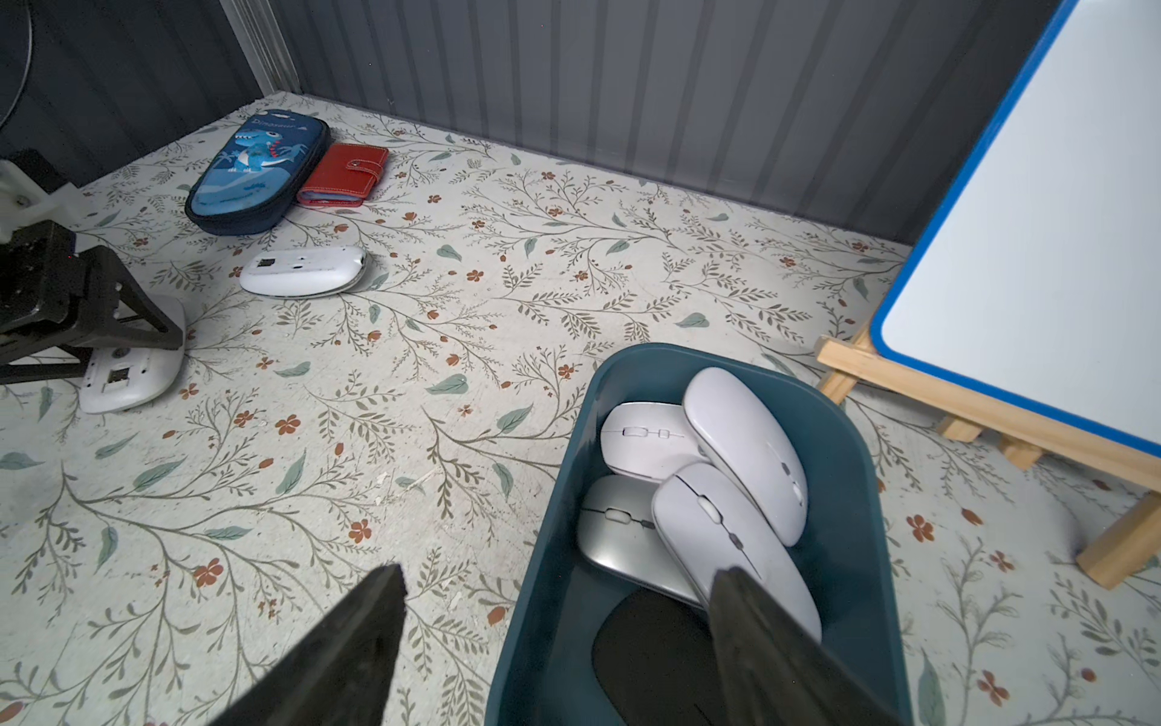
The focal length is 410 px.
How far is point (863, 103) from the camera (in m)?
0.399
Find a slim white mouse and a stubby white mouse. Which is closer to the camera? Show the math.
Slim white mouse: at (744, 440), depth ≈ 24.5 cm
Stubby white mouse: at (647, 434), depth ≈ 27.9 cm
Depths: 24.5 < 27.9
Answer: slim white mouse
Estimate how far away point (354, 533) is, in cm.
26.6
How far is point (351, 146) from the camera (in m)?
0.522
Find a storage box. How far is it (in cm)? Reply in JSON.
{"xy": [546, 689], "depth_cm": 21.7}
